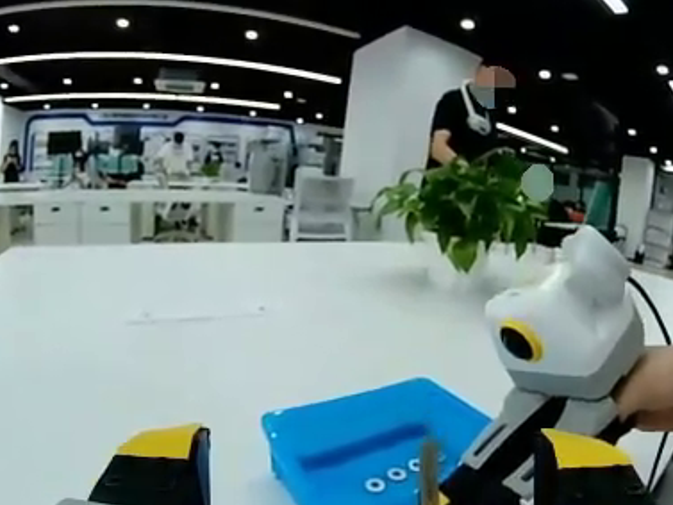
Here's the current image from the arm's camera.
[request] Are the camera and the spot at pixel (363, 211) separated by more than 200 centimetres?
[reply] Yes
[request] Are the camera and the spot at pixel (664, 402) separated by more than 6 centimetres?
[reply] Yes
[request] Are the camera and the spot at pixel (625, 202) separated by more than 200 centimetres?
[reply] Yes
[request] Are the camera and the spot at pixel (88, 325) separated by more than 38 centimetres?
[reply] Yes
[request] Are the camera and the spot at pixel (311, 227) separated by more than 530 centimetres?
[reply] No
[request] Are the camera and the spot at pixel (434, 409) separated by more than 60 centimetres?
[reply] No
[request] For this image, determine the depth of the spot at pixel (247, 204). Measure in cm. A rough figure will do.
[reply] 277
[request] How far is the spot at pixel (434, 409) away from the spot at pixel (363, 211)? Measure in cm. A rough figure will do.
[reply] 290
